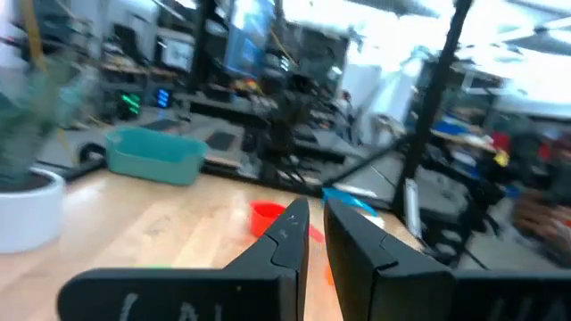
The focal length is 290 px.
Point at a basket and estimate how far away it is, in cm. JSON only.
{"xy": [141, 161], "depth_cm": 60.8}
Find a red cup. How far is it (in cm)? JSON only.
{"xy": [266, 209], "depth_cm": 54.1}
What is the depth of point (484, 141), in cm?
289.0
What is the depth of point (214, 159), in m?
0.827
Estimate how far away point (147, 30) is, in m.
4.264
